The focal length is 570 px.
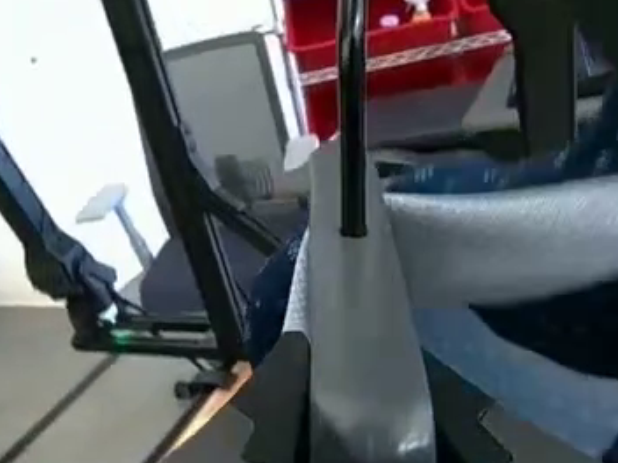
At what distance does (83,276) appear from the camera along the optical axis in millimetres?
737

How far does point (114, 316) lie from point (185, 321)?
0.102 metres

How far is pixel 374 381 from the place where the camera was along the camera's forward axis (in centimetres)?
7.2

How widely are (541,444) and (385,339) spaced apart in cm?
2.4

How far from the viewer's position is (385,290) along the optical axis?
3.48 inches

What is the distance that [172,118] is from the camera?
1.895ft

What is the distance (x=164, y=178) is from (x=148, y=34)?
0.142 metres

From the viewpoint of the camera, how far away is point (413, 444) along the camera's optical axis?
6.5 cm

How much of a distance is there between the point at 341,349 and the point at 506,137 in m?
0.871

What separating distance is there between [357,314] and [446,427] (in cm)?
2.1

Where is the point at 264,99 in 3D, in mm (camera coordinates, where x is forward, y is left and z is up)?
(1849, 144, 423)

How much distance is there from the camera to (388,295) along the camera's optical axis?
0.088 meters

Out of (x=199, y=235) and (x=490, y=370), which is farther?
(x=199, y=235)

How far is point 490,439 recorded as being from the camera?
65 millimetres

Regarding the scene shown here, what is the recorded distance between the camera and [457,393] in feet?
0.253

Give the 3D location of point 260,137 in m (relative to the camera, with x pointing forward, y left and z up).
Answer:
(1.899, 0.160, 0.308)

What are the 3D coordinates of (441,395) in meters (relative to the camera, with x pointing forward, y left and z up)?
(0.077, -0.018, -0.022)

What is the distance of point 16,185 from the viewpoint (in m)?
0.612
